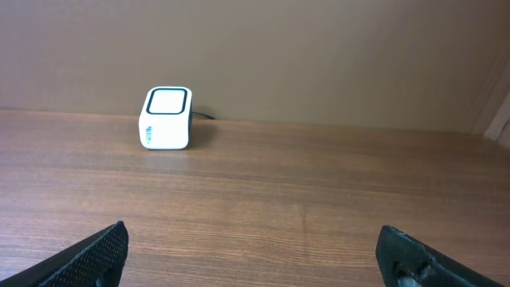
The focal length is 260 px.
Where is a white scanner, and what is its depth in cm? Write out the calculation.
Pixel: (165, 115)
Edges: (139, 117), (191, 117)
Size in the image = 191 - 139 = 52 px
Actual size: about 9.4 cm
Depth = focal length * actual size / size in the image = 260 * 9.4 / 52 = 47.0 cm
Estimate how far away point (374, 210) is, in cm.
37.0
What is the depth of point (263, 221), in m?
0.340
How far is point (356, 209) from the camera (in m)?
0.370
